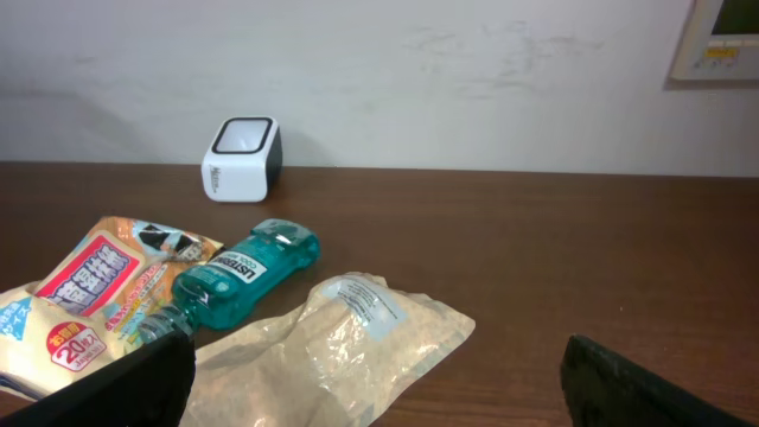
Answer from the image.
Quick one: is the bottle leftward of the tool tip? Yes.
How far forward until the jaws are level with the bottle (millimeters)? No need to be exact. About 194 millimetres.
